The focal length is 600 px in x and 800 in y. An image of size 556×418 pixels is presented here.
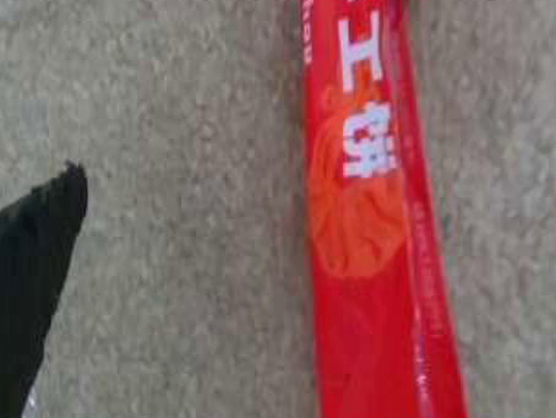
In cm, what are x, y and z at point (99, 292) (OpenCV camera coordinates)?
(-4.9, 1.7, 16.4)

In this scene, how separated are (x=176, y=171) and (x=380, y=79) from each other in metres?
0.062

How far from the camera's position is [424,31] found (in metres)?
0.174

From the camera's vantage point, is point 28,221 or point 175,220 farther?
point 175,220

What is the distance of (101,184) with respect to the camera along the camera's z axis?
16.6 centimetres

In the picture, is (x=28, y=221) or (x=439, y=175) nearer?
(x=28, y=221)

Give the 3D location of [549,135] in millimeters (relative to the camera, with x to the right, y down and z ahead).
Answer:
(81, -16, 175)

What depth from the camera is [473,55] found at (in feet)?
0.573

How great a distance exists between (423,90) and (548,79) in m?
0.038

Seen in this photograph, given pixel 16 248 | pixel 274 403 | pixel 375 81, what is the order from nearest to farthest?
pixel 16 248
pixel 375 81
pixel 274 403

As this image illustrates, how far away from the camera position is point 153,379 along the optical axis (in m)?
0.164

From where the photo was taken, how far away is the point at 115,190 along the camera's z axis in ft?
0.544

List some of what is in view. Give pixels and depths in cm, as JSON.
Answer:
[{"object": "red wrapper", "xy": [376, 212], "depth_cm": 14.2}]

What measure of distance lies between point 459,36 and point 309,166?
6.0 centimetres

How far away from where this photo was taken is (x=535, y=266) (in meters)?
0.173

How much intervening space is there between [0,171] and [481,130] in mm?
137

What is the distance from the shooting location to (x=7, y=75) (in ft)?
0.540

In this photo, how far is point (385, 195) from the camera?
141 millimetres
